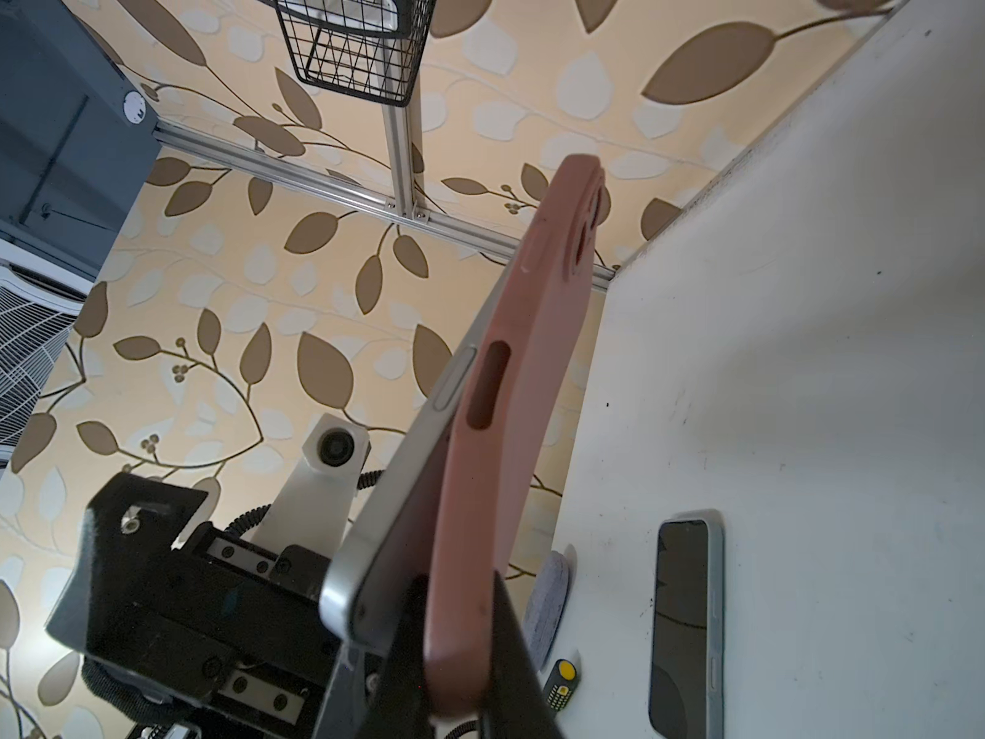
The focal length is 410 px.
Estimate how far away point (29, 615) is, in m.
0.684
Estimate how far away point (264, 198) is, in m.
0.845
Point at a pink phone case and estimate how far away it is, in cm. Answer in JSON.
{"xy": [509, 396], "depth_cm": 8.5}
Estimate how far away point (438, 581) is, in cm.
6.8
